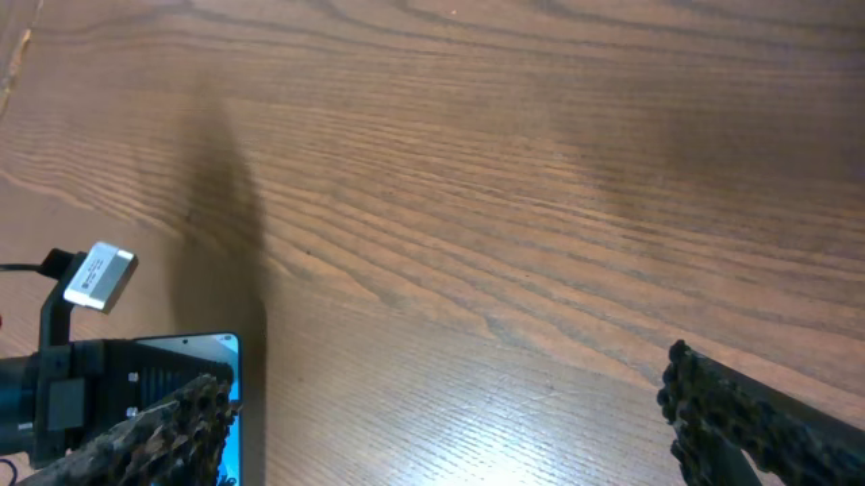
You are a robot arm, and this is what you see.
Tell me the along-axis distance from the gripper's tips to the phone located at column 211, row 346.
Approximately 7.4 in.
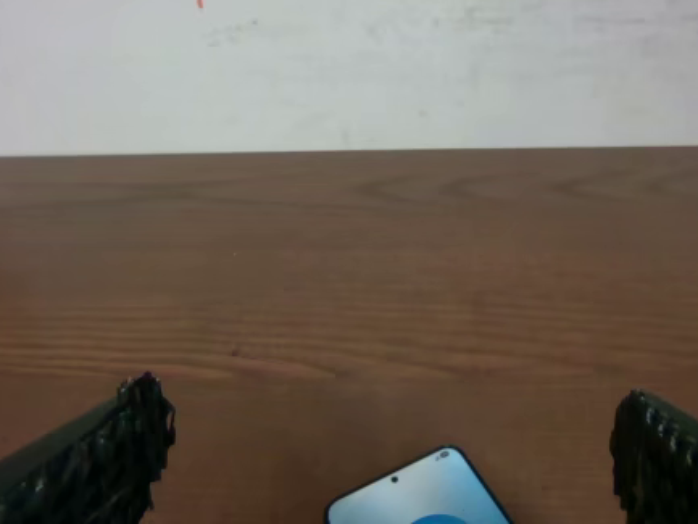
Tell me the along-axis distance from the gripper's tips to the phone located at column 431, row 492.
Approximately 3.8 in.
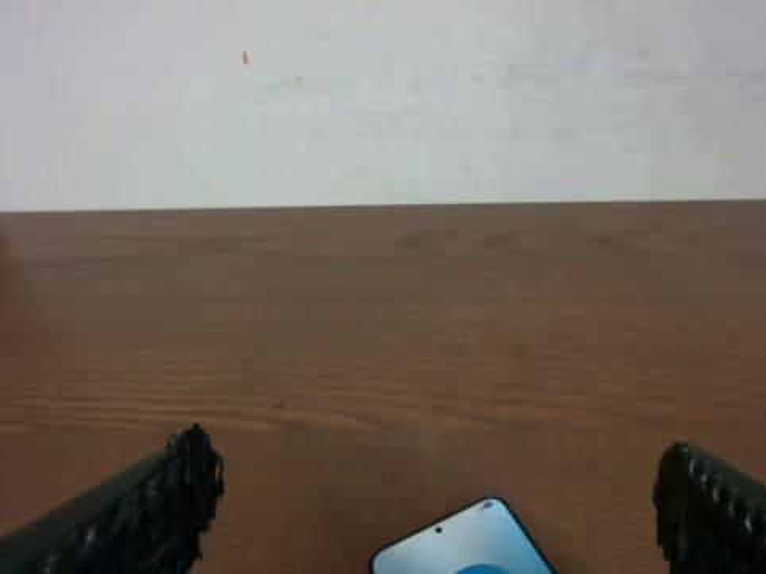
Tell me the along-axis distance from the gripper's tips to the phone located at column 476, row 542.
Approximately 3.8 in.
